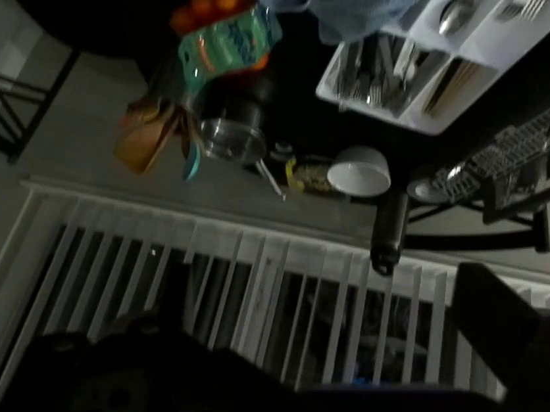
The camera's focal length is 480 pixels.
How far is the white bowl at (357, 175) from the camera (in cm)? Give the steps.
Physical size ≈ 13.6 cm
Edges: (328, 171), (388, 171)
Size in pixels = 388 − 328 = 60 px
Distance = focal length × physical size / size in pixels = 480 × 13.6 / 60 = 108.8 cm
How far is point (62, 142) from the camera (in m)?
1.954
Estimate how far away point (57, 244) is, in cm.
182.9
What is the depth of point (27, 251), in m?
1.790
